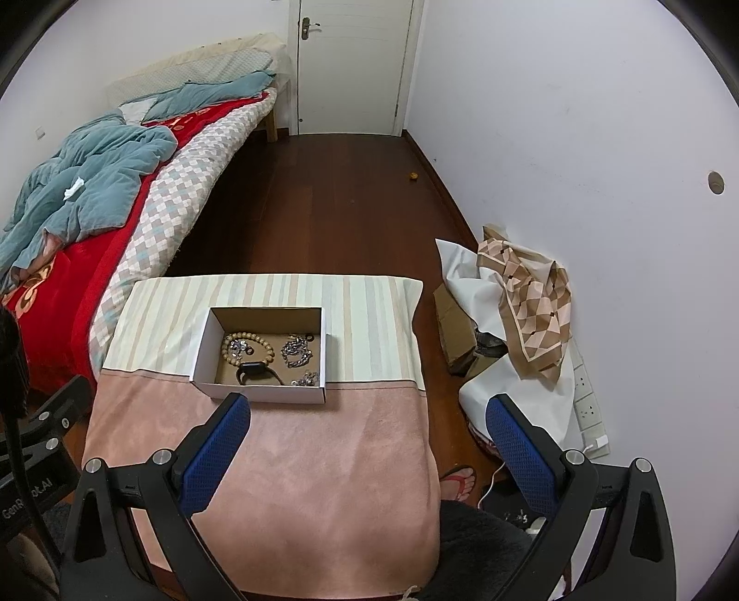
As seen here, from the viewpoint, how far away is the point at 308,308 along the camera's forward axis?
0.39m

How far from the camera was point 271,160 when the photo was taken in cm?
164.4

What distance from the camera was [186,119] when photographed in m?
1.02

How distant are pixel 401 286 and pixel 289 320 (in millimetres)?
220

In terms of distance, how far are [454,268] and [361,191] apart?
85.3cm

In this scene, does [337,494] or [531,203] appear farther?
[531,203]

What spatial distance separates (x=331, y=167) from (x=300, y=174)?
206mm

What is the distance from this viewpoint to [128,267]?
456 mm

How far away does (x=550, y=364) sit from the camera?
0.62 metres

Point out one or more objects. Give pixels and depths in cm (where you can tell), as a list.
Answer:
- patterned cloth (531, 305): 69.2 cm
- sandal (460, 481): 67.4 cm
- black band (257, 372)
- open cardboard box (203, 347): 34.8 cm
- cloth-covered table (324, 463): 33.5 cm
- wooden bead bracelet (233, 345)

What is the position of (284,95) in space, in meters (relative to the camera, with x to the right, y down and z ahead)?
(-0.627, -1.649, 1.606)

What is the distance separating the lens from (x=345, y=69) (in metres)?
1.50

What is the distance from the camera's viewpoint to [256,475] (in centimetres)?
31.2

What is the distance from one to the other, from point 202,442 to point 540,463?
0.346 feet

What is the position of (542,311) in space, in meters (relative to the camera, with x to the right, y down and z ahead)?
(0.464, -0.008, 0.659)

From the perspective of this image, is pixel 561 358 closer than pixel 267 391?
No

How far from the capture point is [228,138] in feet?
2.97

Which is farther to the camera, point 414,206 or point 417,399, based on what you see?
point 414,206
